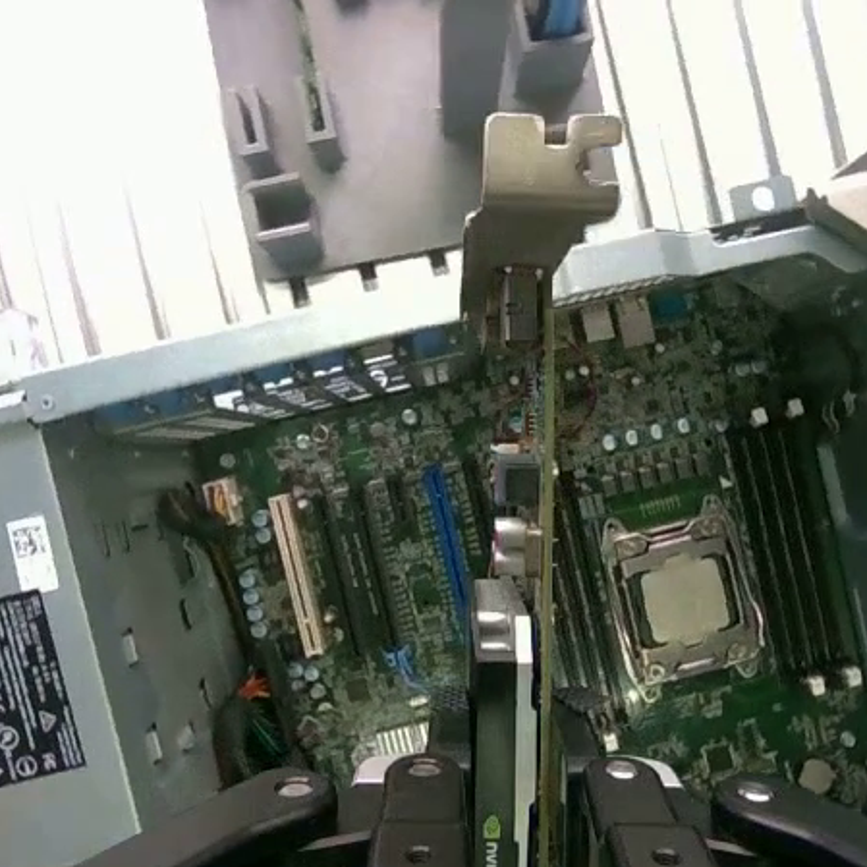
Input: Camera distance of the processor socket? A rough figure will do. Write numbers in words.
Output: forty-one centimetres
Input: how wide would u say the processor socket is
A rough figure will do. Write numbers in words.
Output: eight centimetres
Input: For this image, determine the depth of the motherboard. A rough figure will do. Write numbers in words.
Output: forty-one centimetres
